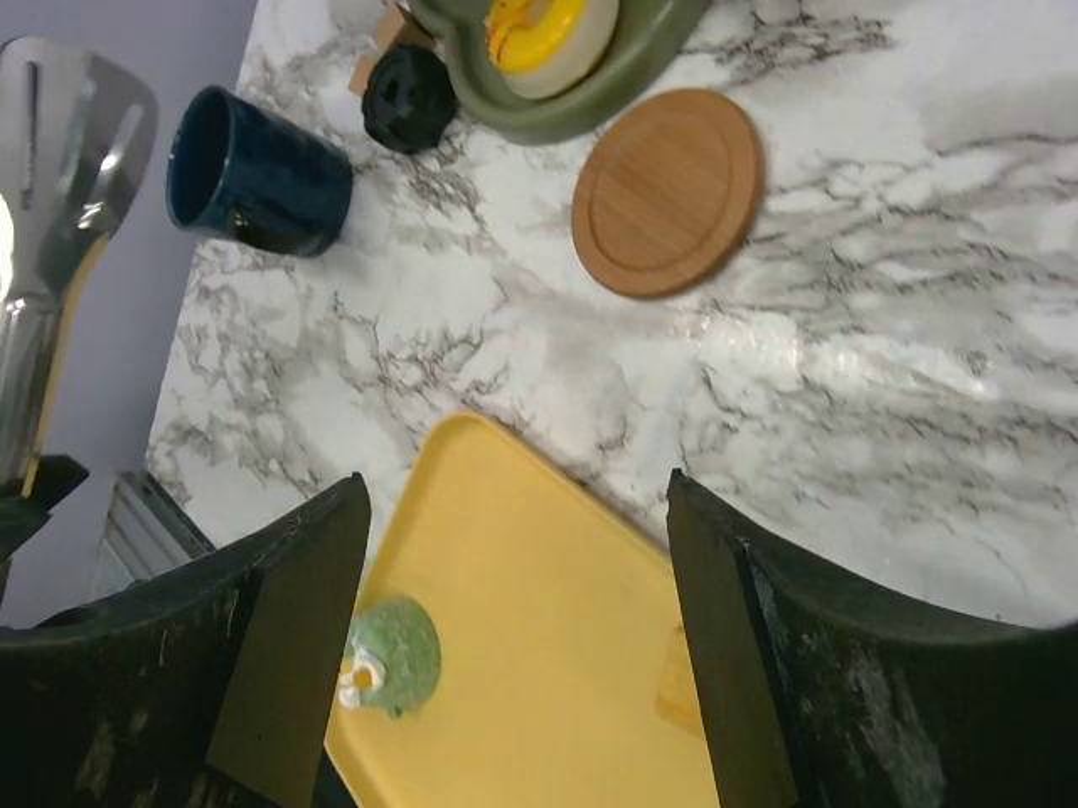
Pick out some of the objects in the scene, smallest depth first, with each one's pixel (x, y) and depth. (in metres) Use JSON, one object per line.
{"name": "round wooden coaster", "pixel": [672, 189], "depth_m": 0.275}
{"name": "green dish", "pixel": [649, 36], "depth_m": 0.282}
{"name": "yellow tray", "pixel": [556, 621], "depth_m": 0.294}
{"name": "yellow and white toy", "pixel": [541, 49], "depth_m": 0.297}
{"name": "green plush toy", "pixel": [391, 647], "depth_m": 0.327}
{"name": "black faceted object", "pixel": [410, 100], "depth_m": 0.361}
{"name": "dark blue mug", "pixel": [240, 170], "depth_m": 0.380}
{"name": "small wooden block", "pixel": [396, 26], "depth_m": 0.386}

